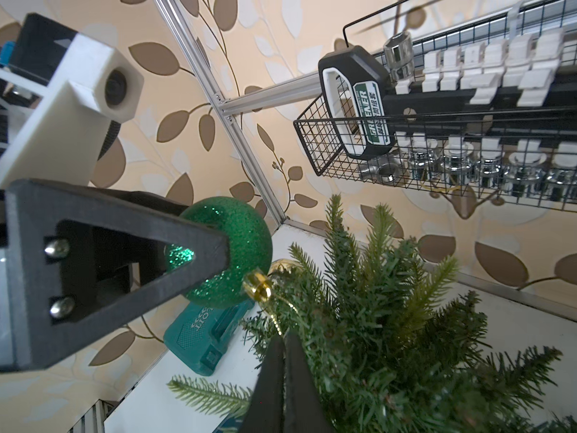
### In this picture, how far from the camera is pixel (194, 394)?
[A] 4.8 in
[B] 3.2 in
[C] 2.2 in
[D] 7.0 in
[D] 7.0 in

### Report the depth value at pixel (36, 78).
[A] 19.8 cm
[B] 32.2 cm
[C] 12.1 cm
[C] 12.1 cm

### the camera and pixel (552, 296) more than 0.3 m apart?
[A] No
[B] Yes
[B] Yes

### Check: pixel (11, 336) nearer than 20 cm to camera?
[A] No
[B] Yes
[B] Yes

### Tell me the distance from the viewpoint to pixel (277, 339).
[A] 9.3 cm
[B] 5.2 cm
[A] 9.3 cm

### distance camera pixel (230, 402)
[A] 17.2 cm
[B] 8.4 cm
[A] 17.2 cm

